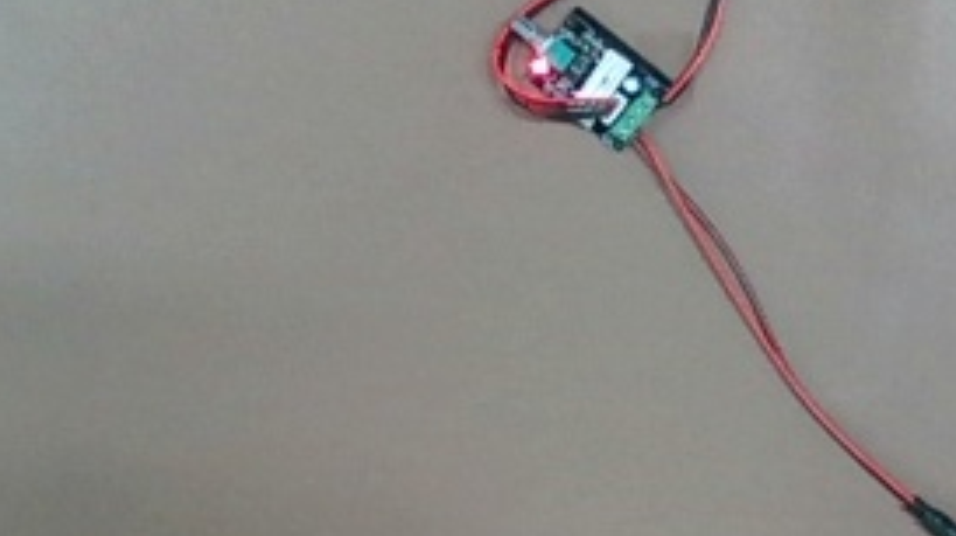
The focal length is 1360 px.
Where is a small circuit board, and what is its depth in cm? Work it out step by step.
Location: (586, 54)
Endpoints: (552, 40), (645, 119)
Size in pixels = sqrt((645 - 552)^2 + (119 - 40)^2) = 122 px
True size ≈ 4.8 cm
Depth = focal length * true size / size in pixels = 1360 * 4.8 / 122 = 53.5 cm
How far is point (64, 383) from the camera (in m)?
0.555
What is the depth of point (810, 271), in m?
0.557
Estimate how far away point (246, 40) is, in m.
0.537
